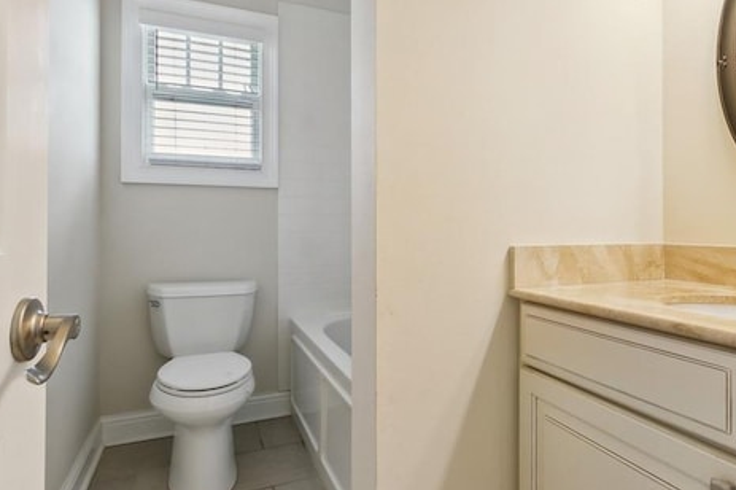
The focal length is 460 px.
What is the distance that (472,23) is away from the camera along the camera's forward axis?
106 cm

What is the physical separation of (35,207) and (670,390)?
962mm

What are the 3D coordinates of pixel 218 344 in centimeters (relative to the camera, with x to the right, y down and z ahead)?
(-70, 47, 229)

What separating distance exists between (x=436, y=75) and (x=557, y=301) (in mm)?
580

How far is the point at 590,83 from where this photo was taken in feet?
3.87

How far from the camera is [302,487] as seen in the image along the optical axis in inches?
72.7

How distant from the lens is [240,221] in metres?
2.47

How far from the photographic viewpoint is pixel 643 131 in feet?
4.12

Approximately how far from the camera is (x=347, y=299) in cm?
260

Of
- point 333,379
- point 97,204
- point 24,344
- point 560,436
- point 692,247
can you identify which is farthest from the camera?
point 97,204

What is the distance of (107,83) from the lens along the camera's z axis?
2.26m

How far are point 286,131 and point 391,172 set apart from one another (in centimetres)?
163

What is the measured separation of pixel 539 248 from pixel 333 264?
1.60 m

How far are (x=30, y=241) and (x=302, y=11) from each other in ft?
7.64

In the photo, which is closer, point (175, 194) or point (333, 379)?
point (333, 379)

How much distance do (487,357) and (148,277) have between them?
72.7 inches

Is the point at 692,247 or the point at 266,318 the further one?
the point at 266,318

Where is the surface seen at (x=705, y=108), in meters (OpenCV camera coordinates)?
(0.94, -0.38, 1.16)

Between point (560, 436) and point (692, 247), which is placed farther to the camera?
point (692, 247)

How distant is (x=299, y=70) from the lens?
251 centimetres

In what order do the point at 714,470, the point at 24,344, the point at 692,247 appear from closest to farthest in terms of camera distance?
the point at 24,344 → the point at 714,470 → the point at 692,247

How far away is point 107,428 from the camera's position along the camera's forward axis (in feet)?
7.51

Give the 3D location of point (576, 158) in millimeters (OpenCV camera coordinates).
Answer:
(566, -235, 1169)
